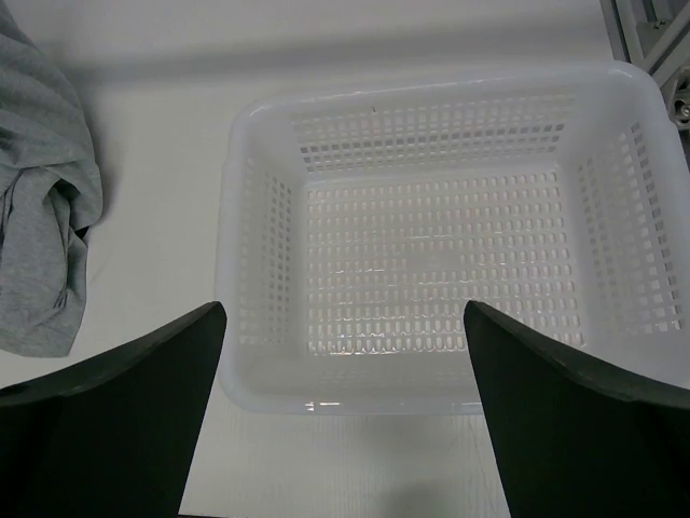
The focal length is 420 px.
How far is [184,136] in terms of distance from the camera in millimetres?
501

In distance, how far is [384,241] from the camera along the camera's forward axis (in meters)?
0.429

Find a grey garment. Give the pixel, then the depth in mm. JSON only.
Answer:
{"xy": [38, 216], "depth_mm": 425}

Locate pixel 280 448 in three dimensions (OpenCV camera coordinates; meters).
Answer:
(-0.061, 0.172, 0.392)

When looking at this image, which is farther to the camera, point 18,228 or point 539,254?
point 18,228

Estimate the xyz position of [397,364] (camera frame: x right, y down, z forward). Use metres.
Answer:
(0.048, 0.094, 0.395)

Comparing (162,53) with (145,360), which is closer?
(145,360)

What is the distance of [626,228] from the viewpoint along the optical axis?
33.9 cm

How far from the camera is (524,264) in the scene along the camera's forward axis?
401 mm

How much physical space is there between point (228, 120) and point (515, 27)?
1.146ft

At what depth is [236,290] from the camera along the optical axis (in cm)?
33.4

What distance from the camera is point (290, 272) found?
41.8 centimetres

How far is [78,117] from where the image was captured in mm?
472

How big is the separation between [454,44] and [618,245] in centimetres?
29.1

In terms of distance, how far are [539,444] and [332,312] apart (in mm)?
328

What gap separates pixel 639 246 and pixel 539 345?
11.52 inches

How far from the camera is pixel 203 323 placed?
131 millimetres
